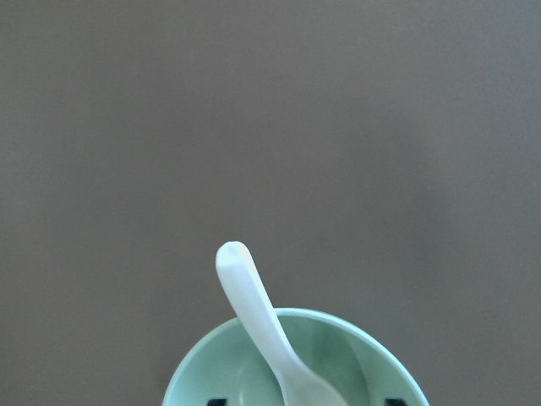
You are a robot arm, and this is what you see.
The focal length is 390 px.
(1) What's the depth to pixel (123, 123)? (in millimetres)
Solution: 267 mm.
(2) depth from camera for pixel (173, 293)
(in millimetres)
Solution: 254 mm.
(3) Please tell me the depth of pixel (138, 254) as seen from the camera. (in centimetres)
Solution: 26.1 cm.
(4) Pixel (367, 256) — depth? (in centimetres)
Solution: 22.7 cm.
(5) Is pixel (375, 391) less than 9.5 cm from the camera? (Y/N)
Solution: N.
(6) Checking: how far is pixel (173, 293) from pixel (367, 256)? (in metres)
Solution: 0.125 m.
